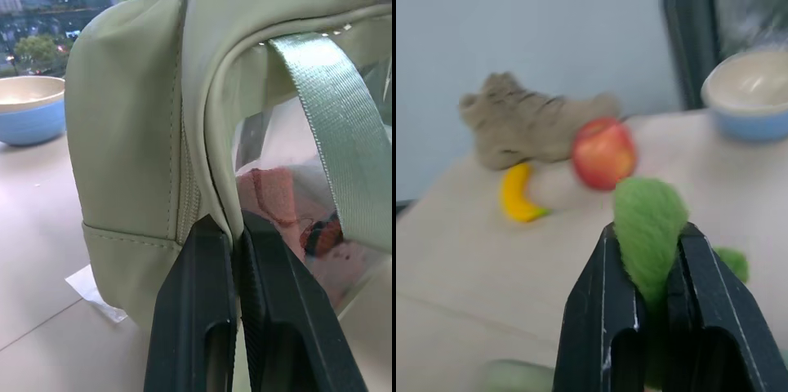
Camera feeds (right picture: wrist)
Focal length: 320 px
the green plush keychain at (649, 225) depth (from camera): 0.069 m
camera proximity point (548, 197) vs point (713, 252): Point (713, 252)
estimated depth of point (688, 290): 0.061 m
